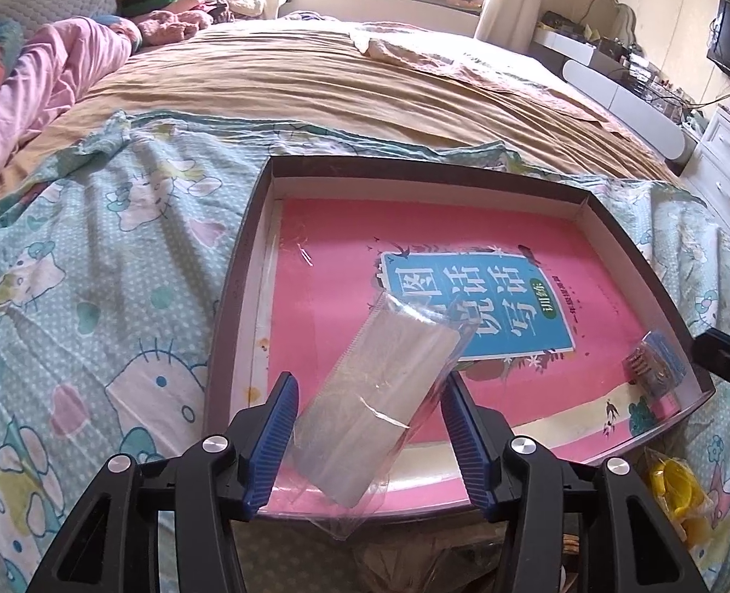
Q: Report the point-to-point distance between the spot at x=294, y=517 and the spot at x=472, y=270. Use cm. No need to be exact.
A: 18cm
Q: Give the depth of the spot at x=624, y=243 relative to the camera. Use cm. No need to be exact.
A: 23cm
Q: Farther one, the spot at x=294, y=517 or the spot at x=133, y=249?
A: the spot at x=133, y=249
